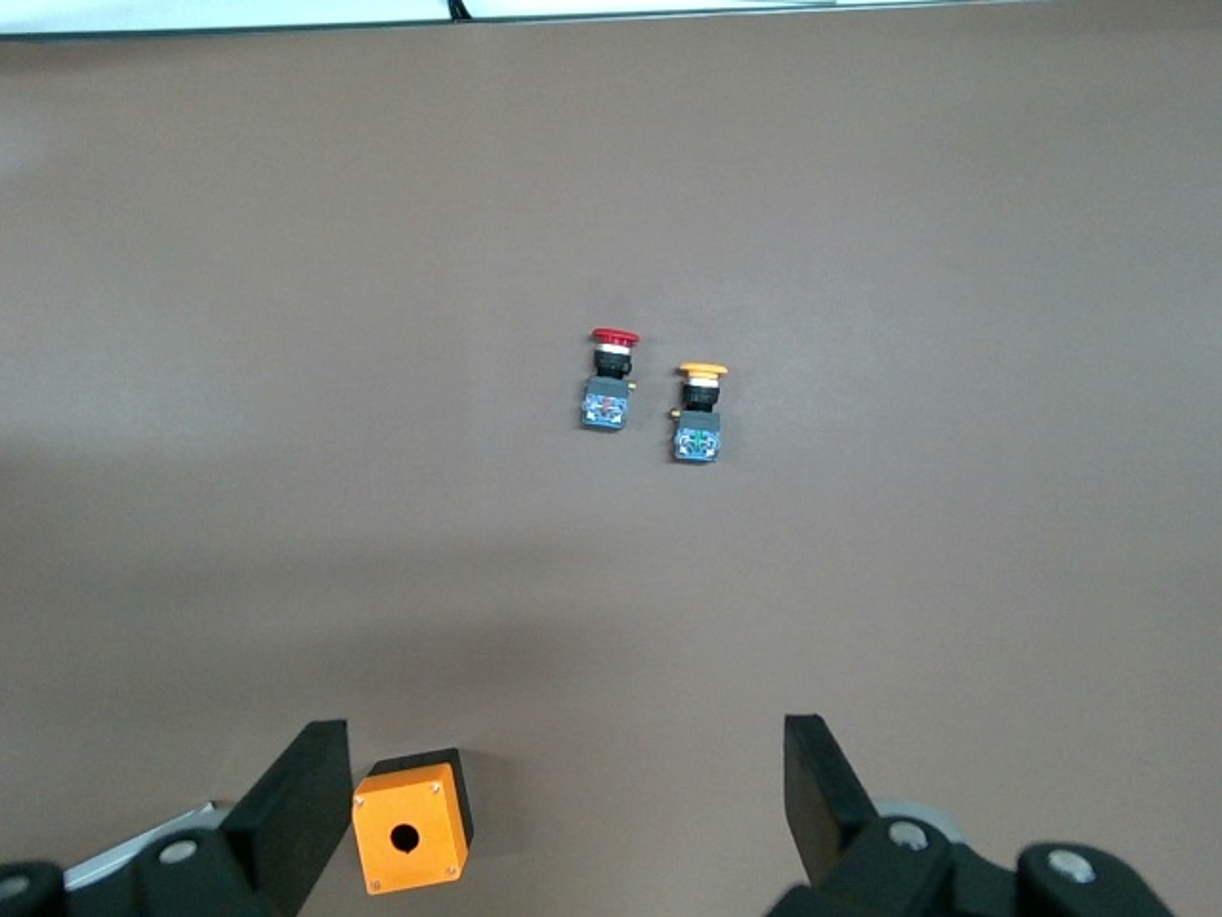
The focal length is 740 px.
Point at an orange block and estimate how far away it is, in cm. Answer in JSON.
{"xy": [409, 807], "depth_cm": 55.1}
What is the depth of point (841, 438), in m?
0.609
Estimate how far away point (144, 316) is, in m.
0.605
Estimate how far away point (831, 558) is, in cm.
61.2
